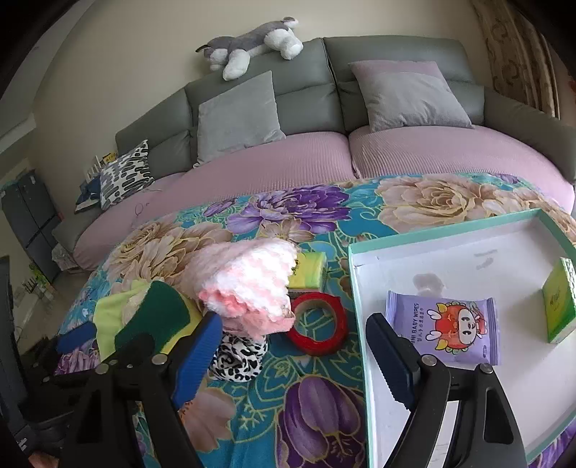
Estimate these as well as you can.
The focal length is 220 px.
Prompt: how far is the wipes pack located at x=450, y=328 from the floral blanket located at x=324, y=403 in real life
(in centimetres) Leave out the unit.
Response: 10.9

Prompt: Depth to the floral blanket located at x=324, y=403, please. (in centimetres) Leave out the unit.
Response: 13.5

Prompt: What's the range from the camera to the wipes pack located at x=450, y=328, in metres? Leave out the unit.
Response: 0.127

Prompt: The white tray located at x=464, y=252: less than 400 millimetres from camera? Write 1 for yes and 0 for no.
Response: 1

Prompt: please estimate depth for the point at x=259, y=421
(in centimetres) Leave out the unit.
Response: 13.4

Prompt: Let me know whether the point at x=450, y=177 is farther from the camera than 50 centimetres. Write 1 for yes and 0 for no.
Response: 0

